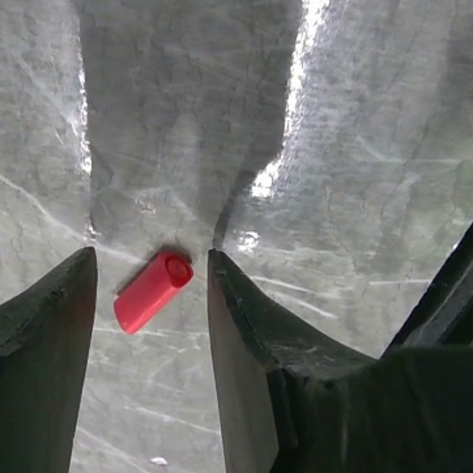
Width across the red cap, please. Use inches.
0.5 inches
